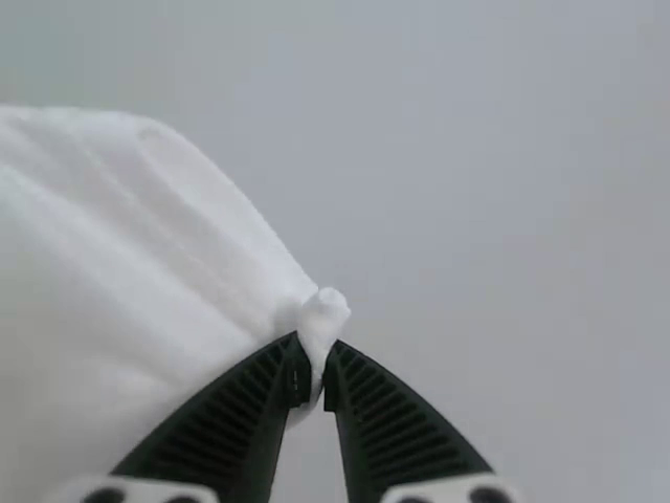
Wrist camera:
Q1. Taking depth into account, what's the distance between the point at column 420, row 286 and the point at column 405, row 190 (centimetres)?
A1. 5.0 centimeters

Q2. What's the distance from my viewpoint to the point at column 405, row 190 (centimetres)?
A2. 22.4 centimeters

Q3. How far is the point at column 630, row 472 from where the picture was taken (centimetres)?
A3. 26.6 centimeters

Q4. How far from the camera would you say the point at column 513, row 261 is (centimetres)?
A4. 23.1 centimeters

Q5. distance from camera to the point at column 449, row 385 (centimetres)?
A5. 25.8 centimeters

